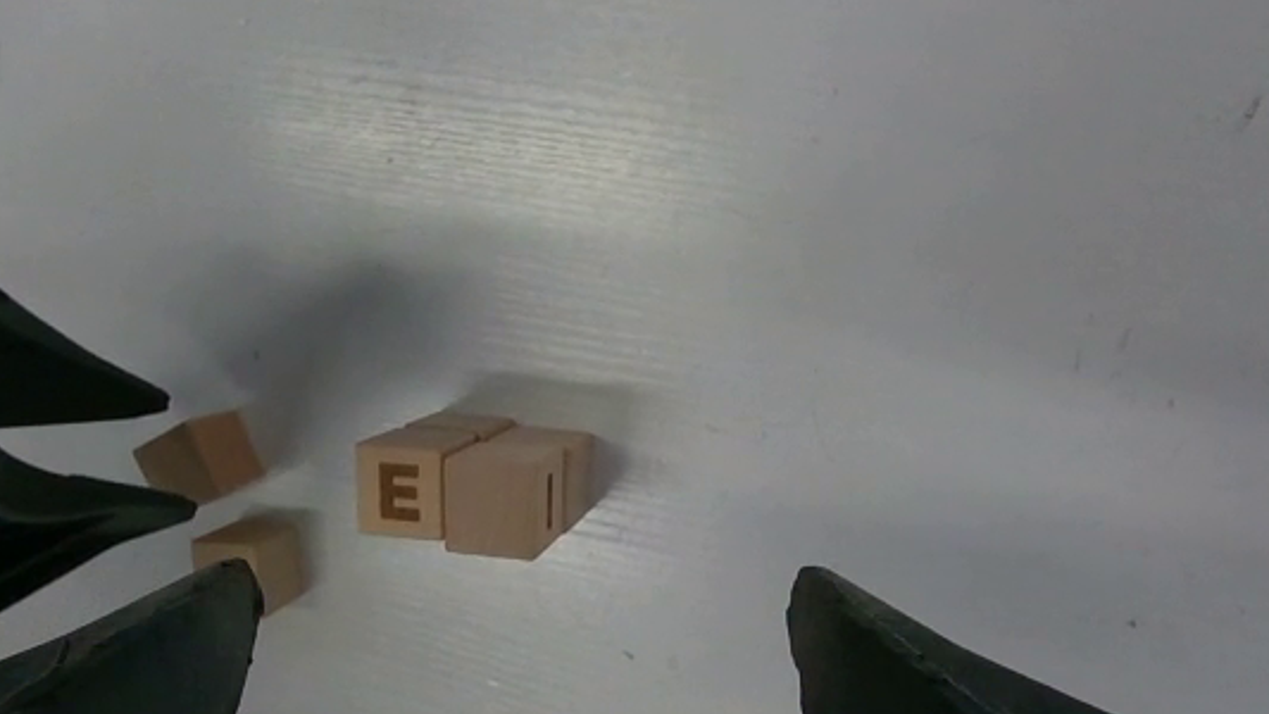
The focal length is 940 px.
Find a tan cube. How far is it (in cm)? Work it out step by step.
Position in the image: (203, 460)
Endpoints: (183, 425), (216, 499)
Size in pixels = sqrt((216 - 183)^2 + (499 - 425)^2) = 81 px
Physical size ≈ 3.0 cm
Distance = focal length * physical size / size in pixels = 940 * 3.0 / 81 = 34.8 cm
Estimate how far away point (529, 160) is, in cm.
31.8
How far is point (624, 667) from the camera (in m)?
0.346
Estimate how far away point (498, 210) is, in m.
0.325
